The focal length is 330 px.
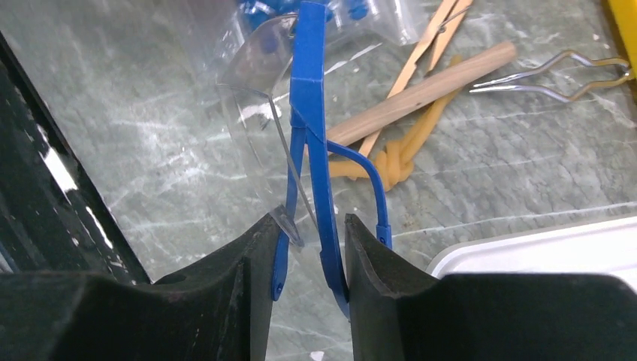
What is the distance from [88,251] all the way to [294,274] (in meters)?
0.139

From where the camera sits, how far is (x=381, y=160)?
0.667 ft

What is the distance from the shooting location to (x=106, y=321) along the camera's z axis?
0.038 meters

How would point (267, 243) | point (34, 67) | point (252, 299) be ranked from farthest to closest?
point (34, 67), point (267, 243), point (252, 299)

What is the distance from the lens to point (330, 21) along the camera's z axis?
19.4 cm

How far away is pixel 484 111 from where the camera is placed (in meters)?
0.231

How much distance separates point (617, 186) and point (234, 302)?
11.42 inches

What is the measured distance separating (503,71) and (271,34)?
16.4cm

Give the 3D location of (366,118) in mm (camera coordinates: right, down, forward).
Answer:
(26, -37, 200)

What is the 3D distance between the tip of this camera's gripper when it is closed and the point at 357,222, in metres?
0.029

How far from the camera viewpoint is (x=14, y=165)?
0.211m

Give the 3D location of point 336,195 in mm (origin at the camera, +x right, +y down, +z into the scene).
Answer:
(9, 12, 228)

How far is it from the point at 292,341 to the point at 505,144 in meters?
0.208

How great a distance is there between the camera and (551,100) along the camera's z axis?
0.767 feet

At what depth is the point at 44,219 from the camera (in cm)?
21.4

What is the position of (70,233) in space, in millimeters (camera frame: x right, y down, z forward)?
(-169, 36, 215)

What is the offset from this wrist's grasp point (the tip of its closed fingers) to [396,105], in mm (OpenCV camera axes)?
(50, -64, 51)

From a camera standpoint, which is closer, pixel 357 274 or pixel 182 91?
pixel 357 274

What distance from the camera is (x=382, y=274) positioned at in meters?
0.078

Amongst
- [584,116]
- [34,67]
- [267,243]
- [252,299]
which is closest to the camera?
[252,299]

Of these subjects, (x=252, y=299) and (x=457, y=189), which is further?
(x=457, y=189)

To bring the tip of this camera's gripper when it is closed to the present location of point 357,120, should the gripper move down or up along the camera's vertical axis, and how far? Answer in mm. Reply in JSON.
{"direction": "up", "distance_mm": 54}

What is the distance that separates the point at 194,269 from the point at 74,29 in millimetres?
220

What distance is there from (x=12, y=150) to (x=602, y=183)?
0.411 meters

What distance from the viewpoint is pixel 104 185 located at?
21.8cm

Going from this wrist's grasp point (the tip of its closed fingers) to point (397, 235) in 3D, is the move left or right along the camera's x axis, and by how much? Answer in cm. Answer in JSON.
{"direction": "right", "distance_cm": 5.8}

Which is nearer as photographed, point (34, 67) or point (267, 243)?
point (267, 243)
